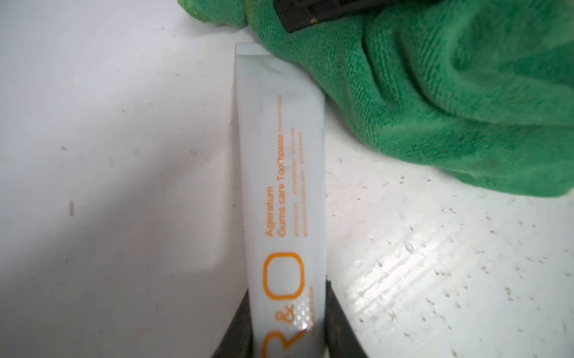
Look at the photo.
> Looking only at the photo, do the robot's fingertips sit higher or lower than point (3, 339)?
higher
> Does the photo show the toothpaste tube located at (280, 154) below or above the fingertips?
above
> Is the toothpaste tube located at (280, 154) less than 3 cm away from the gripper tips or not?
no
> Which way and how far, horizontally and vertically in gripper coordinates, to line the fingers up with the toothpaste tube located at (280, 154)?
left by 0.2 cm, up by 5.8 cm
